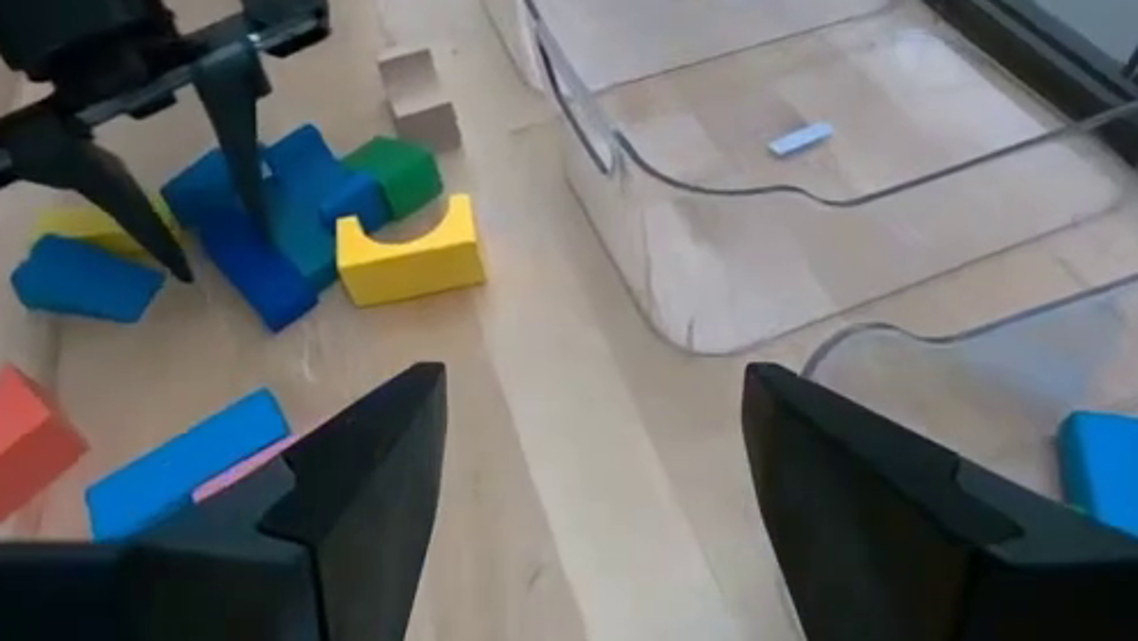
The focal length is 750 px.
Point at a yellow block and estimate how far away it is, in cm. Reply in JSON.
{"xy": [431, 266], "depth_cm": 32.3}
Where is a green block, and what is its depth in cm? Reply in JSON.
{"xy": [399, 164], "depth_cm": 35.9}
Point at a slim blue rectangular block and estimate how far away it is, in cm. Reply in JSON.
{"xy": [139, 492], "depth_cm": 28.0}
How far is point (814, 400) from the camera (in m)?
0.09
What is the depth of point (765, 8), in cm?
43.9
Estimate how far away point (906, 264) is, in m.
0.32
